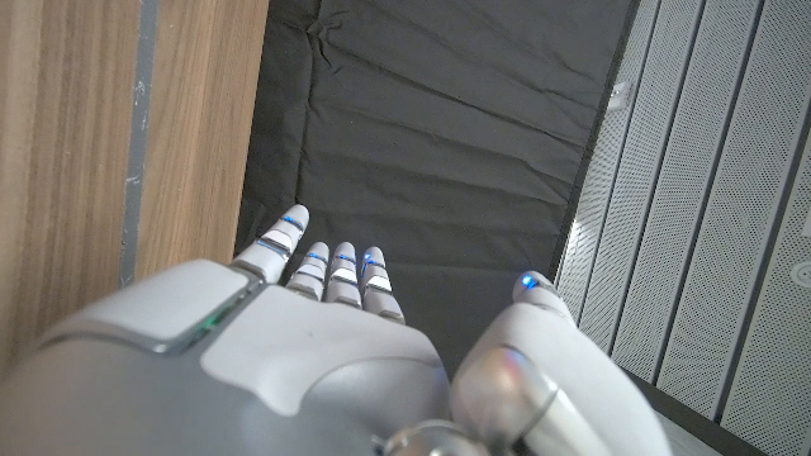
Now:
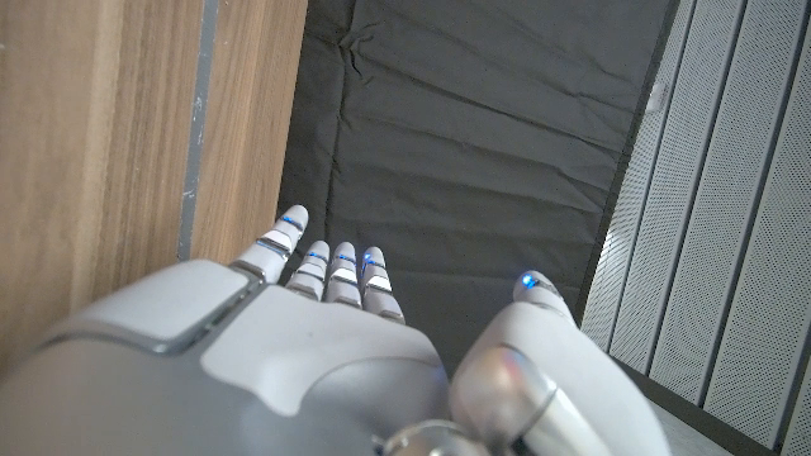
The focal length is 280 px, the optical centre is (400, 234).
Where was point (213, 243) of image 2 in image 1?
[165, 232]
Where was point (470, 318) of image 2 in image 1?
[441, 306]
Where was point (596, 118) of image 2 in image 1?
[561, 114]
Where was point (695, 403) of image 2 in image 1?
[649, 381]
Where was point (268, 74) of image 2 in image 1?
[224, 59]
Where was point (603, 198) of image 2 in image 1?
[568, 191]
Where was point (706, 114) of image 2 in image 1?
[666, 113]
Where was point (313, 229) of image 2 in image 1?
hidden
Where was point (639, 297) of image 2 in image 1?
[603, 285]
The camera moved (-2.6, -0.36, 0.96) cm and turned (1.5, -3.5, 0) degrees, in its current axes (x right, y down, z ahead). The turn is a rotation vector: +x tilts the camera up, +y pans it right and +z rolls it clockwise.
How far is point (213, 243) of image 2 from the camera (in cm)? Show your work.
In image 1: (165, 232)
Lens distortion: small
Without the rotation = (165, 232) rotated by (-1.5, 3.5, 0) degrees = (193, 239)
Parallax in x = 193 − 213 = -20 px
Pixels from centre = 193 − 400 = -207 px
Depth = (focal length × move right − pixels from centre × move ahead) ÷ parallax = (280 × (-2.6) − (-207) × 0.96) ÷ (-20) = (-728 − (-198.72)) ÷ (-20) = -529.28 ÷ (-20) = 26.5 cm
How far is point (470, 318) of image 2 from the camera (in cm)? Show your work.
In image 1: (441, 306)
Lens distortion: small
Without the rotation = (441, 306) rotated by (-1.5, 3.5, 0) degrees = (459, 315)
Parallax in x = 459 − 470 = -11 px
Pixels from centre = 459 − 400 = 59 px
Depth = (focal length × move right − pixels from centre × move ahead) ÷ parallax = (280 × (-2.6) − 59 × 0.96) ÷ (-11) = (-728 − 56.64) ÷ (-11) = -784.64 ÷ (-11) = 71.3 cm
